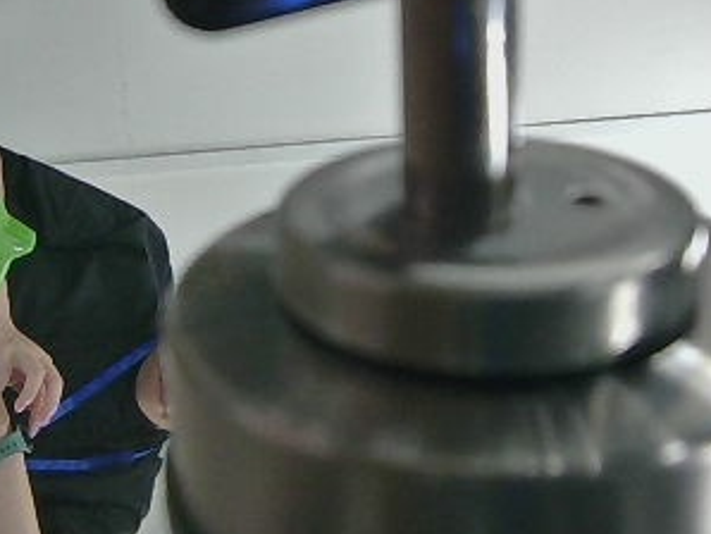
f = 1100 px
What's the z-distance of the spot at pixel column 277, row 508 from the camera? Answer: about 15.4 centimetres
Is the spot at pixel column 478, row 394 farther from the camera than the spot at pixel column 180, row 139, or is it the other way around? Answer: the spot at pixel column 180, row 139
Of the spot at pixel column 475, row 137 and the spot at pixel column 60, row 415, which is a longer way from the camera? Answer: the spot at pixel column 60, row 415
Please report the distance between the lens and the spot at pixel column 518, row 456. Answer: about 14.3 centimetres
